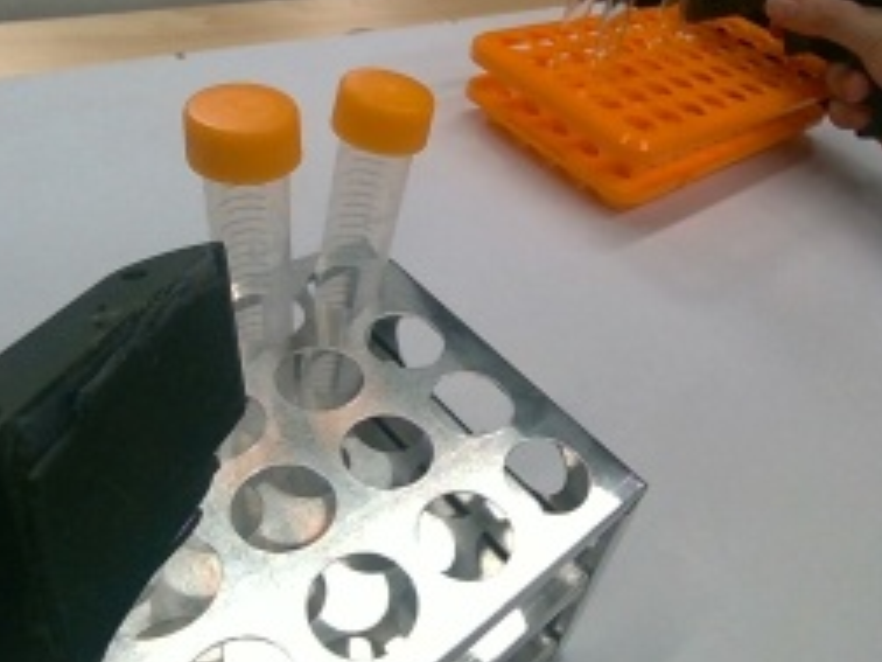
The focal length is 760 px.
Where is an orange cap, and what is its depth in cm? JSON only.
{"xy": [239, 117], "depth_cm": 13.9}
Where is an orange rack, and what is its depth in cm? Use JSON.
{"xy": [638, 117], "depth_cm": 37.5}
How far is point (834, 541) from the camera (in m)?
0.26
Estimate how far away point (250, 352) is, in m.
0.17
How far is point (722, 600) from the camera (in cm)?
23.0
